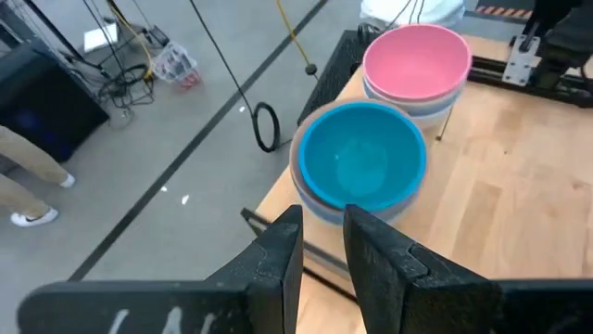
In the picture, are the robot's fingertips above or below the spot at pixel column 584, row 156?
In the picture, the robot's fingertips are below the spot at pixel column 584, row 156.
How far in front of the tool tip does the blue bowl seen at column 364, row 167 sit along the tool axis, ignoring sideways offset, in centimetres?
Around 29.2 cm to go.
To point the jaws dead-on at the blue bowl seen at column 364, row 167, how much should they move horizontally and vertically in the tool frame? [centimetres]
It's 7.9 cm to the right and 8.1 cm down.
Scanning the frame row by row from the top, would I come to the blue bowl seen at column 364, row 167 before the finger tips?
Yes.
